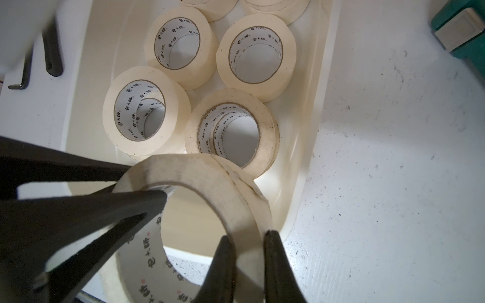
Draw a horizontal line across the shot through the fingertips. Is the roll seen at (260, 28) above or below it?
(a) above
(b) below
a

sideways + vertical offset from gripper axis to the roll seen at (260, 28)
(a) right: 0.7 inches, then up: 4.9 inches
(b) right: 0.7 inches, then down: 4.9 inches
a

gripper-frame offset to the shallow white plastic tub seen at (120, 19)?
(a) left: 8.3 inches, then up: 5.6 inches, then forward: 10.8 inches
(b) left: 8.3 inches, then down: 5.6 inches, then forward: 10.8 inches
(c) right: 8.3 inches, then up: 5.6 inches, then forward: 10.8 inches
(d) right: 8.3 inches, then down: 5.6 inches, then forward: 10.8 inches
a

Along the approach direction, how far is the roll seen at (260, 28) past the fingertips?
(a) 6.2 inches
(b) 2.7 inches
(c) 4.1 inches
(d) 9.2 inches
d

